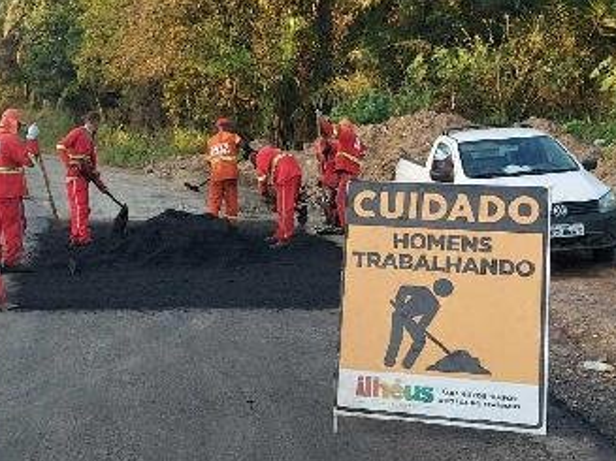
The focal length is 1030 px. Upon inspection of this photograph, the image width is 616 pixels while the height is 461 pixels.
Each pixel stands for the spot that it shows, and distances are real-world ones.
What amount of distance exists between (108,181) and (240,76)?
5297mm

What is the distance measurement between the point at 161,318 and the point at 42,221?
28.5 feet

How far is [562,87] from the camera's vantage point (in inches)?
1033

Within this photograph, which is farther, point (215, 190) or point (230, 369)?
point (215, 190)

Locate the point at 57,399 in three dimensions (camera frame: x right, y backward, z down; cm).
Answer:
(-167, -684, 113)

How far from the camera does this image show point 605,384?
7.36m

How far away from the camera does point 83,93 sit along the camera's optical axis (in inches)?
1901

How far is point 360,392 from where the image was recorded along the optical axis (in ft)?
20.0

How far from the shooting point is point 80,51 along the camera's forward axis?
40.7m

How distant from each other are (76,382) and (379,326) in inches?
94.9

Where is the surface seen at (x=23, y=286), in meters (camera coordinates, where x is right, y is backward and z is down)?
(-3.03, -10.96, 0.60)

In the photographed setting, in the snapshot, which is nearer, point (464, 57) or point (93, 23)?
point (464, 57)

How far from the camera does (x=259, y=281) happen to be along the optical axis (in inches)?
447

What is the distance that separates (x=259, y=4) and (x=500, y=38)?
690 cm

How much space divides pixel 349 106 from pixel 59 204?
29.9 ft

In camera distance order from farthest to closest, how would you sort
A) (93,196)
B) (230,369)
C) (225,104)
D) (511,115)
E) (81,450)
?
(225,104), (511,115), (93,196), (230,369), (81,450)

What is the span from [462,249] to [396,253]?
39 cm

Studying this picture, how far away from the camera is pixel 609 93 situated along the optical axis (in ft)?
82.5

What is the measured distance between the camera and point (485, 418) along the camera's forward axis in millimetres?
5926

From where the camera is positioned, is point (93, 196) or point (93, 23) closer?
point (93, 196)

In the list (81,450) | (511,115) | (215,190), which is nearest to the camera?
(81,450)

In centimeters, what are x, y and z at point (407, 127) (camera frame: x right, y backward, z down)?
(229, -2358, -237)

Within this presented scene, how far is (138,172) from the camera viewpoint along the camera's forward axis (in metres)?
32.3
